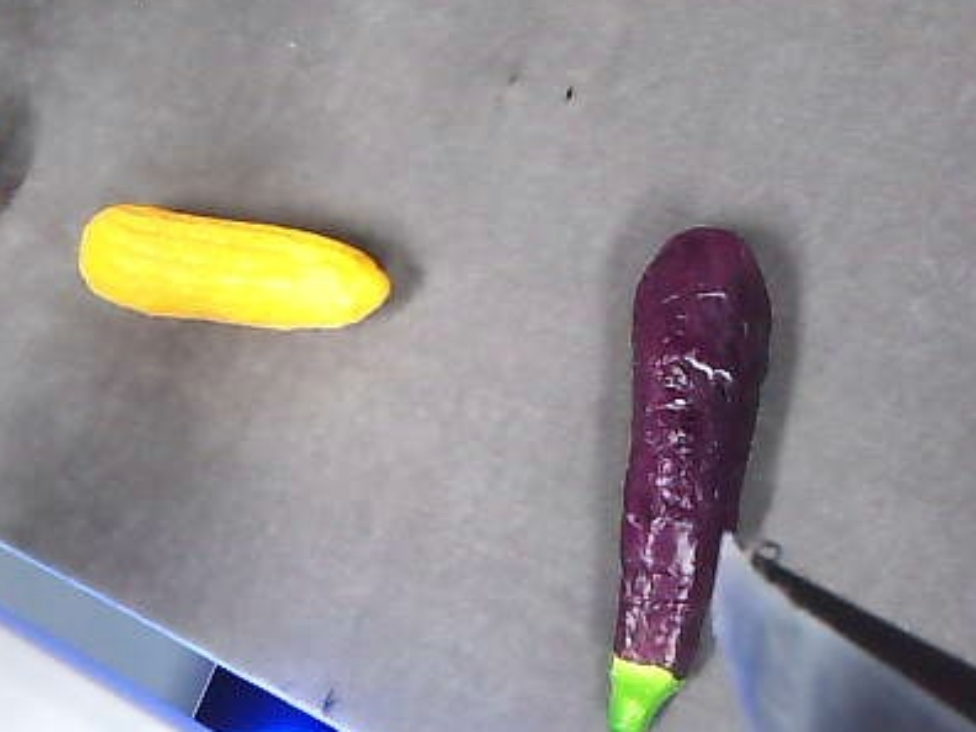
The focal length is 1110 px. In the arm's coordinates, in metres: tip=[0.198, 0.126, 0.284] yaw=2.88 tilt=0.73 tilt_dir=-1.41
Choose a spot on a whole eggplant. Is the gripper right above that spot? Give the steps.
Whole eggplant: at (688, 449)
Where the gripper would land: (607, 647)
Gap right in the image ~ 0.031 m
Gap up in the image ~ 0.060 m
Image right, in the arm's axes = (cos(yaw), sin(yaw)) = (cos(2.88), sin(2.88)) = (-0.966, 0.259)
Image up, in the arm's axes = (-sin(yaw), cos(yaw)) = (-0.259, -0.966)
Move = gap right * image right + gap up * image up = 0.031 * (-0.966, 0.259) + 0.060 * (-0.259, -0.966) = (-0.045, -0.050) m
New position = tip + move = (0.198, 0.126) + (-0.045, -0.050) = (0.153, 0.076) m
Length of the move = sqrt((-0.045)**2 + (-0.050)**2) = 0.067 m
Lined up (within 0.02 m)? 0.067 >= 0.02, so no
